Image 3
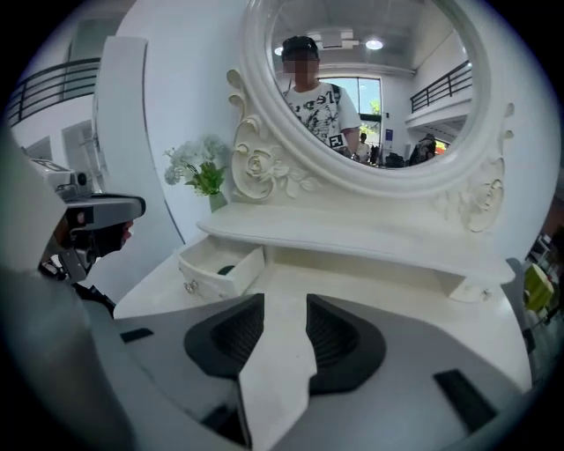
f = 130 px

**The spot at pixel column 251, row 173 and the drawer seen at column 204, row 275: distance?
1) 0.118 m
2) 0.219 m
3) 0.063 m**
2)

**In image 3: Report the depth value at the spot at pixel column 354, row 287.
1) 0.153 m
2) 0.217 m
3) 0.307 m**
2)

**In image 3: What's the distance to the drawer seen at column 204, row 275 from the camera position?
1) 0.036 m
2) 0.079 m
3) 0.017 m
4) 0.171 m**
4)

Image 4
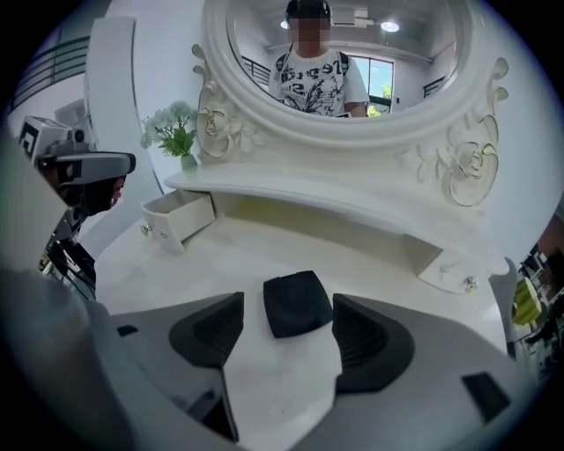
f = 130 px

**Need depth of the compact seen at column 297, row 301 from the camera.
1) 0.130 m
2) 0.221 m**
1)

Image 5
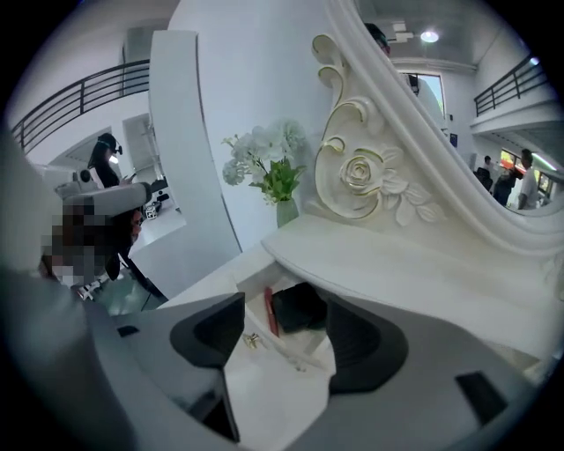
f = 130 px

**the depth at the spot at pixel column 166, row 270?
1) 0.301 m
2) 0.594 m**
2)

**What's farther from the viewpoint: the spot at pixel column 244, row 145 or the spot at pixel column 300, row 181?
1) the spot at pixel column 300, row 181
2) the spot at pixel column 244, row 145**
1)

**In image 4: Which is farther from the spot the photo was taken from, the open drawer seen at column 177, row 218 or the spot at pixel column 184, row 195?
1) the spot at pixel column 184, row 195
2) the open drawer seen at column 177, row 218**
1)

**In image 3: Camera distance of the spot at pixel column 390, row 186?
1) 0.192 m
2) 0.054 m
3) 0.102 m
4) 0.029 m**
1)

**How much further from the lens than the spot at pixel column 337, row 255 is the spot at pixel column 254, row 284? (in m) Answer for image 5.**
0.032 m.

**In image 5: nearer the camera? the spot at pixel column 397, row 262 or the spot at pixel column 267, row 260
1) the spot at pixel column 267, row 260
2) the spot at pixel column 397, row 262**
2)

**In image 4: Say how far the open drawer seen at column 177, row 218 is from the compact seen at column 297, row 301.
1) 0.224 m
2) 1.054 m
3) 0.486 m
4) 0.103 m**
1)

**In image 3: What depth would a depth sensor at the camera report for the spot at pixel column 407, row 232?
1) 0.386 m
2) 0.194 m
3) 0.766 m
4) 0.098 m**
2)

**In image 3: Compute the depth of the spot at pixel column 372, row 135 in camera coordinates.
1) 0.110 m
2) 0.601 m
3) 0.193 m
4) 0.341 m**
3)

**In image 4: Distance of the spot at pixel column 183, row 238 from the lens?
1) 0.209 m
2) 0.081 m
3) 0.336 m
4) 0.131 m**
1)

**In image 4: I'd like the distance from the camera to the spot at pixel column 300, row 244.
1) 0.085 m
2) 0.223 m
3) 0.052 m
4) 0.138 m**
2)

